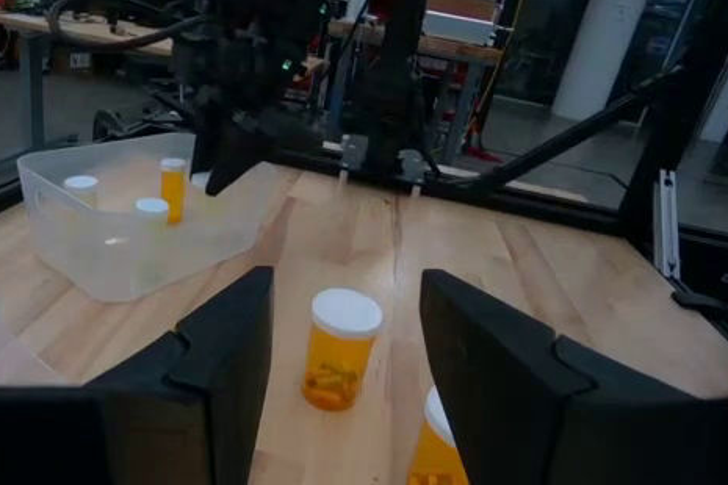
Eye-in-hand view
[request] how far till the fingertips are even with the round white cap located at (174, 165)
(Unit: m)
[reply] 0.412 meters.
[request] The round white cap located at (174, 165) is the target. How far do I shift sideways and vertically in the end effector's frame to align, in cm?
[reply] Left 15.1 centimeters and down 8.1 centimeters.
